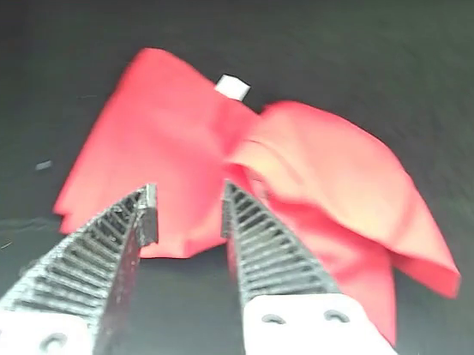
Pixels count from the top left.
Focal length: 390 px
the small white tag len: 2.7 centimeters.
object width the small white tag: 1.8 centimeters.
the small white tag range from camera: 34.0 centimeters.
